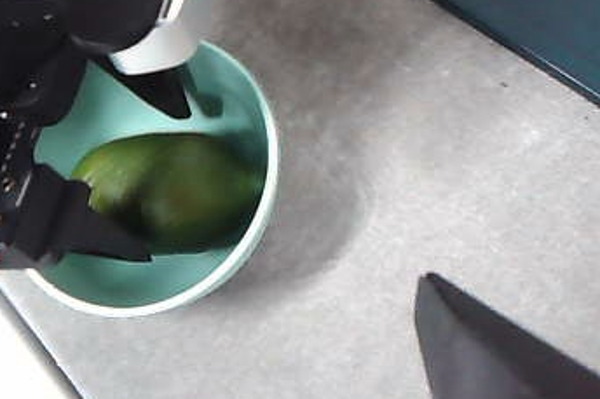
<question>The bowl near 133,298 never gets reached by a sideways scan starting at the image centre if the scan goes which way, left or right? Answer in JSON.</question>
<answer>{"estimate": "right"}</answer>
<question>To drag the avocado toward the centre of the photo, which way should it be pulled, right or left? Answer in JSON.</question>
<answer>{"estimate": "right"}</answer>
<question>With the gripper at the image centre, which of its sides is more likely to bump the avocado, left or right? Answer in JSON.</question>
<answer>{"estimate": "left"}</answer>
